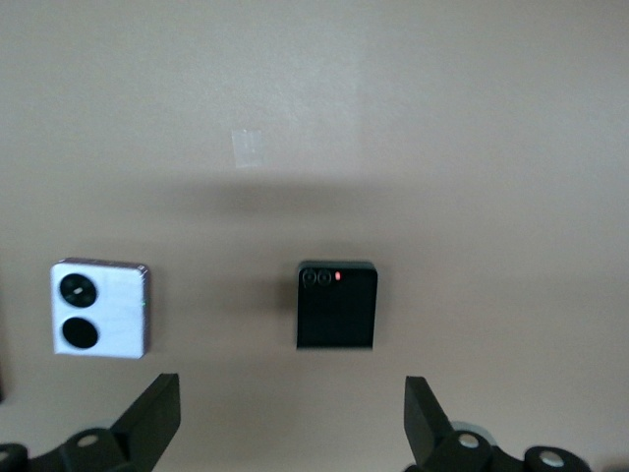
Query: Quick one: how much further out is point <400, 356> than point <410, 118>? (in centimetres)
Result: 5.8
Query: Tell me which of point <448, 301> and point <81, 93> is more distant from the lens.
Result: point <448, 301>
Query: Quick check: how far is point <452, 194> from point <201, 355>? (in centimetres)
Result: 27.7
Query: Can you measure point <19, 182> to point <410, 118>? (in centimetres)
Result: 32.8
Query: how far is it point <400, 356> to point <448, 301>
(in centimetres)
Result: 7.3
